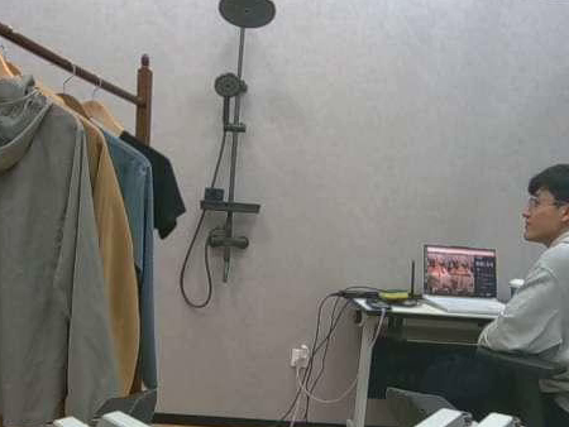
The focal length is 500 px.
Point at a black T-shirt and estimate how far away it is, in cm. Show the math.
Pixel: (167, 202)
Endpoints: (142, 143), (175, 227)
Apparent size = sqrt((175 - 142)^2 + (227 - 143)^2) = 90 px
Physical size: about 24.6 cm
Distance from the camera = focal length * physical size / apparent size = 500 * 24.6 / 90 = 136.7 cm
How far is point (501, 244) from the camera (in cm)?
245.7
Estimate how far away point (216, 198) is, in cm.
230.4
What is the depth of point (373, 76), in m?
2.35
